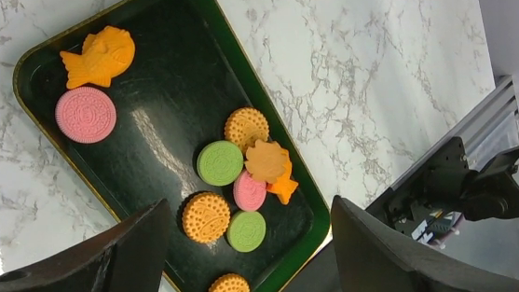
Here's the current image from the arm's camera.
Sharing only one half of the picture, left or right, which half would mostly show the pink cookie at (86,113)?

left

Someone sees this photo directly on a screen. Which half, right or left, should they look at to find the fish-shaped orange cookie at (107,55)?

left

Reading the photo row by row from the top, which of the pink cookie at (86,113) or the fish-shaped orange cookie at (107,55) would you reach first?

the fish-shaped orange cookie

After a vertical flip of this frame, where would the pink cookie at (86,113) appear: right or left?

left

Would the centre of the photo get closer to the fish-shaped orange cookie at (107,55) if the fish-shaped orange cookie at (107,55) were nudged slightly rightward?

yes

